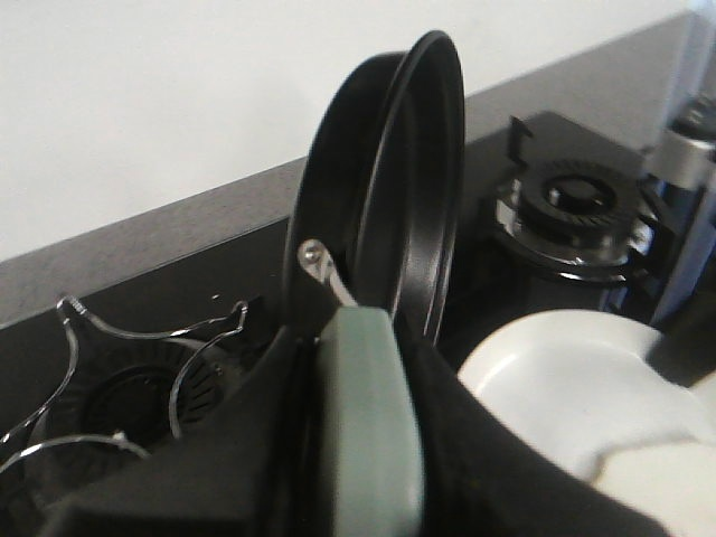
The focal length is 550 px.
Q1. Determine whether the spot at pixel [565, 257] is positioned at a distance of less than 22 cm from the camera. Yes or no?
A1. no

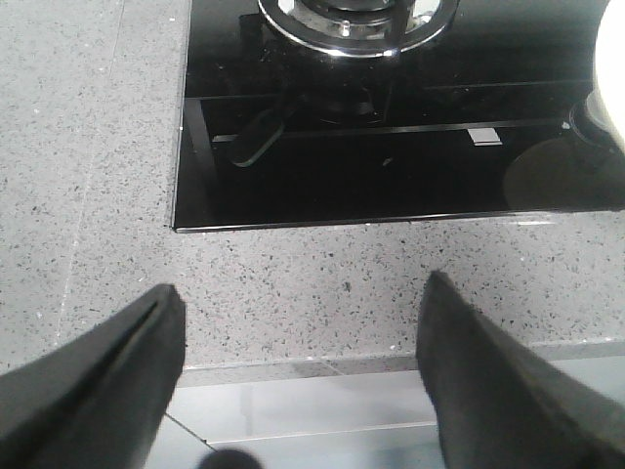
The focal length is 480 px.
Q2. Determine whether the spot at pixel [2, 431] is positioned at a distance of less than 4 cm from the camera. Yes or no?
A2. no

